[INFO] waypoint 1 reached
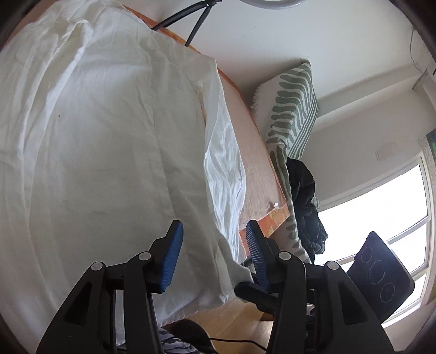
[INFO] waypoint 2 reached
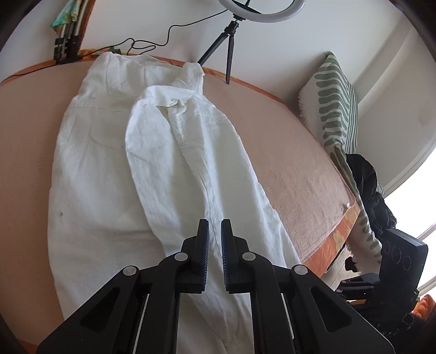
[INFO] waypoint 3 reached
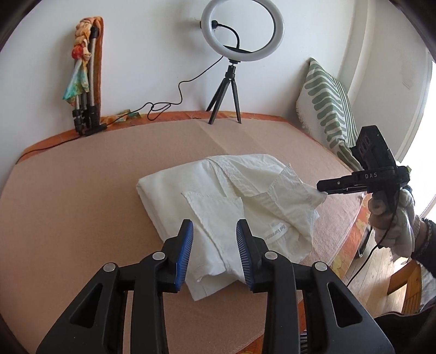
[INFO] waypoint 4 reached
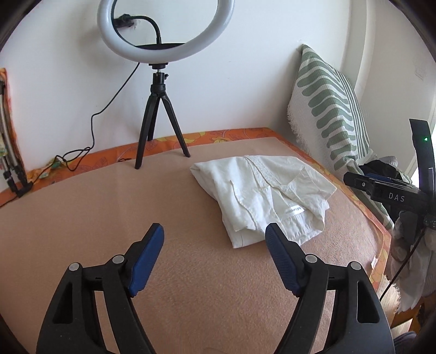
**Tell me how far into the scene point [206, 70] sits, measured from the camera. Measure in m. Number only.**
0.385

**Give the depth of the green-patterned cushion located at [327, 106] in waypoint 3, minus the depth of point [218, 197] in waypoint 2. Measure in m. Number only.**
0.490

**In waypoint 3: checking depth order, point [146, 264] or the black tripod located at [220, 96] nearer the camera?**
point [146, 264]

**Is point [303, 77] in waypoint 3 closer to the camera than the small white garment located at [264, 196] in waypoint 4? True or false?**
False.

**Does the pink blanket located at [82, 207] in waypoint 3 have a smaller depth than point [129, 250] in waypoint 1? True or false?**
False.

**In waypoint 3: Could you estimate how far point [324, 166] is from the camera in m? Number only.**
0.482

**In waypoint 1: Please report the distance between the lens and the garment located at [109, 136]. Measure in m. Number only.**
0.123

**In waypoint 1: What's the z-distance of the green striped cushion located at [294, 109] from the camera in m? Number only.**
0.657

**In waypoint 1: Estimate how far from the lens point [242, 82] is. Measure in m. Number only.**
0.707

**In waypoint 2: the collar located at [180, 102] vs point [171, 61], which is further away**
point [171, 61]

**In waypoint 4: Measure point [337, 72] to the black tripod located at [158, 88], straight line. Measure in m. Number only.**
0.889

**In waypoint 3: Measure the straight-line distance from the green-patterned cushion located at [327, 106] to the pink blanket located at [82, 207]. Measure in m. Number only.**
1.004

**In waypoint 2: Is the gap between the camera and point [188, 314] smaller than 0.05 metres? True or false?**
False.

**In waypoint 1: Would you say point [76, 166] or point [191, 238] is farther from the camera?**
point [191, 238]

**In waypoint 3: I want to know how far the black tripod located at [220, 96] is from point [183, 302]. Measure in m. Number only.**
0.515

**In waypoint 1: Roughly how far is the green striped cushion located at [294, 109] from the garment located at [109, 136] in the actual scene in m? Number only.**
0.761

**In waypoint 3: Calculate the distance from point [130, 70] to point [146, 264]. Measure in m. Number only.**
0.509

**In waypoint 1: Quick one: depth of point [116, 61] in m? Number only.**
0.143

